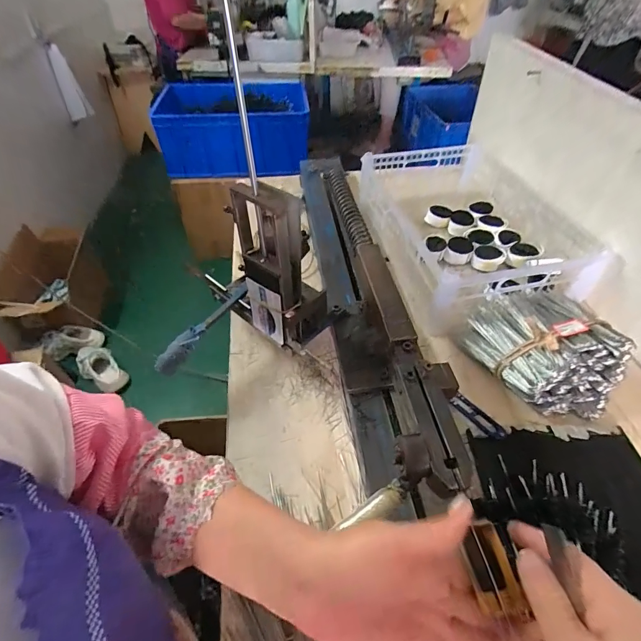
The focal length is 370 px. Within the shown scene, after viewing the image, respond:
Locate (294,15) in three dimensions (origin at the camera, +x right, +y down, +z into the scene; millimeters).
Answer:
(-98, -1135, 1360)

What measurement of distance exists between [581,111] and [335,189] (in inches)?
15.46

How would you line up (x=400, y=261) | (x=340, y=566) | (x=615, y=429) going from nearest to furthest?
(x=340, y=566), (x=615, y=429), (x=400, y=261)

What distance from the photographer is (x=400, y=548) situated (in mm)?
222

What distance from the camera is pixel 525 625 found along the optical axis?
0.758 feet

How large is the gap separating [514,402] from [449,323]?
0.459 ft

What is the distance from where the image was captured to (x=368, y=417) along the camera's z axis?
447 mm

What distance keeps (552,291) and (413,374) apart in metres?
0.37

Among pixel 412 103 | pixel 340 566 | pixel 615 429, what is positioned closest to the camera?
pixel 340 566

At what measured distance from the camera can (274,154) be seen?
1.62 metres

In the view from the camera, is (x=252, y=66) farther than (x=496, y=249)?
Yes

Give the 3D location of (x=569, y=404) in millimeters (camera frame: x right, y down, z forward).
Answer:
(326, 110, 480)

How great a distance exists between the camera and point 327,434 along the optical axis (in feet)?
1.55

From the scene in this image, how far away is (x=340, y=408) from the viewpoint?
1.629 feet

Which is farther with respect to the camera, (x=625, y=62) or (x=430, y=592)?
(x=625, y=62)

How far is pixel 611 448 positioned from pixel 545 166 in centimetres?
48.9

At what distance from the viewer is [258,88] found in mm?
1576

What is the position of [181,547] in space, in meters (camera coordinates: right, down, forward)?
(-0.106, 0.172, 0.277)

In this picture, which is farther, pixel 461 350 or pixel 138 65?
pixel 138 65

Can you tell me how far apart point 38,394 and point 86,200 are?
1.96 metres

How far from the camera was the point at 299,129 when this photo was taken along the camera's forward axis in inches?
57.50

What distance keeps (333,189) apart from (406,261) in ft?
0.55

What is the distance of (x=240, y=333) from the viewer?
581mm
